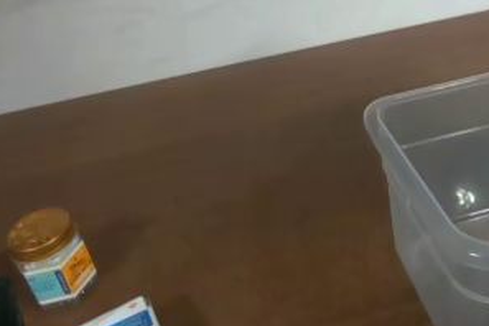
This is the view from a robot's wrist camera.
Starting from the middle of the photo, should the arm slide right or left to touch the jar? left
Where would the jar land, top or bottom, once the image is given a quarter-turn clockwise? top
